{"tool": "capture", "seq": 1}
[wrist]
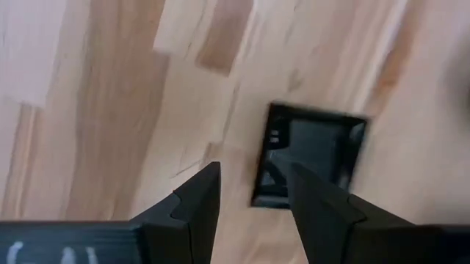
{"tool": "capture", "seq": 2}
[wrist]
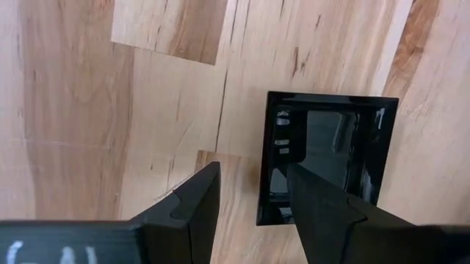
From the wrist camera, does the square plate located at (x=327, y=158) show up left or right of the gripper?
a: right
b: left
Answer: a
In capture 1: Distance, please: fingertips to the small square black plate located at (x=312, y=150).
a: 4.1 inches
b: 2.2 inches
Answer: b
